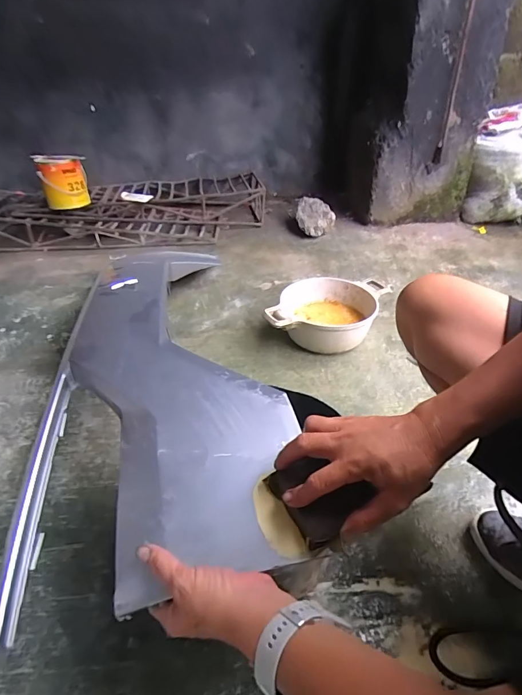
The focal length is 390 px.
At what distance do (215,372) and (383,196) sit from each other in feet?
4.478

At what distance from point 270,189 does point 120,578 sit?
1.882m

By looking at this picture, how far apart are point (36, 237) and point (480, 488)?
6.205 feet

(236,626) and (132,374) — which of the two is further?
(132,374)

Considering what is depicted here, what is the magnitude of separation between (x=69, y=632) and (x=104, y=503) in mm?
194

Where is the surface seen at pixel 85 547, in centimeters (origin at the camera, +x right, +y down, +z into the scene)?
(-28.4, 32.3, 64.0)

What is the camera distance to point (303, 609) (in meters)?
0.305

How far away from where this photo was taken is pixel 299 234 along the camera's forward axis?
1.657 metres

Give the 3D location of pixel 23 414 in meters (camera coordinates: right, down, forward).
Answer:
(-0.526, 0.149, 0.875)

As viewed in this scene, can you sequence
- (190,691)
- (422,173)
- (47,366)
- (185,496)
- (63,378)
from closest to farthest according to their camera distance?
(185,496) < (190,691) < (63,378) < (47,366) < (422,173)

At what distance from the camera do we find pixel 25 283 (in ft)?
4.524

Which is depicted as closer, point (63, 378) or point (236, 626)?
point (236, 626)

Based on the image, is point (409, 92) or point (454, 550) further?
point (409, 92)

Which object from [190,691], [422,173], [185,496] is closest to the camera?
[185,496]

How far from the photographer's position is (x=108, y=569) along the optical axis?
2.012 feet

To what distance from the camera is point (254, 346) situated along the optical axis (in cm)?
104.0

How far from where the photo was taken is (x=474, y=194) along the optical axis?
166.6 cm

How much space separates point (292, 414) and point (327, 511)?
0.470 ft

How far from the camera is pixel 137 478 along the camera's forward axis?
1.472 ft

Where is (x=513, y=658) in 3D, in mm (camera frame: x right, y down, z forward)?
(325, 400, 506)

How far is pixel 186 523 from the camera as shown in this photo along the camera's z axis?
0.406 meters

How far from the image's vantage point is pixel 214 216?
1.732 metres

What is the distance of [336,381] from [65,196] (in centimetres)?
129.7
